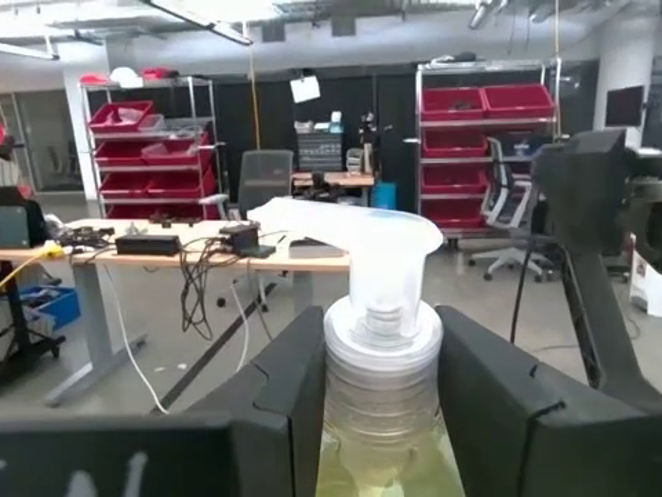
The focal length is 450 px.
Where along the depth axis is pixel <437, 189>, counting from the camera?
The camera is 406.2 centimetres from pixel <437, 189>.
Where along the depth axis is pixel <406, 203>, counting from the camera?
The camera is 437.1 centimetres from pixel <406, 203>.
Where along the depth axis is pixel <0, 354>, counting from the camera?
The camera is 231.9 centimetres from pixel <0, 354>.
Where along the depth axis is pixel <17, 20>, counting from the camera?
The camera is 513.6 centimetres from pixel <17, 20>.
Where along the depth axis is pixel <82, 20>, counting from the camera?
The camera is 507.3 centimetres from pixel <82, 20>.
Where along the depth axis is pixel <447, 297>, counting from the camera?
The camera is 333.3 centimetres from pixel <447, 297>.
